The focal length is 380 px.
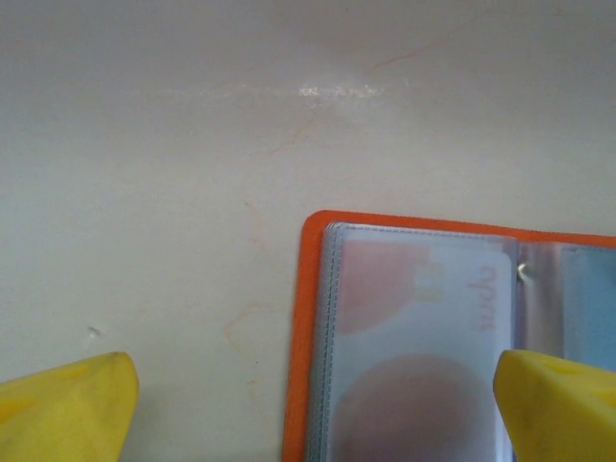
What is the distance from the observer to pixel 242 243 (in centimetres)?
12.0

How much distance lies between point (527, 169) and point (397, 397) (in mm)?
91

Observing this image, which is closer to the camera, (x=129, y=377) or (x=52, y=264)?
(x=129, y=377)

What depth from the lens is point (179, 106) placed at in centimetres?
12.3

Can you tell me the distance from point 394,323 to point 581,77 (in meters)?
0.117

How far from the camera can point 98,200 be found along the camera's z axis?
0.117 meters

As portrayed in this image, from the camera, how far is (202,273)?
118 mm

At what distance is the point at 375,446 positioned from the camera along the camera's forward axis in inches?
4.54

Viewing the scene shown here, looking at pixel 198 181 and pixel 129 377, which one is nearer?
pixel 129 377

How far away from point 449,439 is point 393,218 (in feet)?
0.234

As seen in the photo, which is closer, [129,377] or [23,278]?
[129,377]

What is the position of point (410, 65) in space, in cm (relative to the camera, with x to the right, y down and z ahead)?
(3.6, -5.9, 13.4)

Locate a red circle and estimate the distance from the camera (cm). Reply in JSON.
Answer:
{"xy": [414, 395], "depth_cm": 11.9}

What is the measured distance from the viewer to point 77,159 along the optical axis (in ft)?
0.387

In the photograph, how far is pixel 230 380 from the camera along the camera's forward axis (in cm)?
11.5

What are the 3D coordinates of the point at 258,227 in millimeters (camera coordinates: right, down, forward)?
(-16, -1, 121)

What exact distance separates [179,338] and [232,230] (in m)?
0.036

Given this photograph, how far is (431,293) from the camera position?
0.406ft
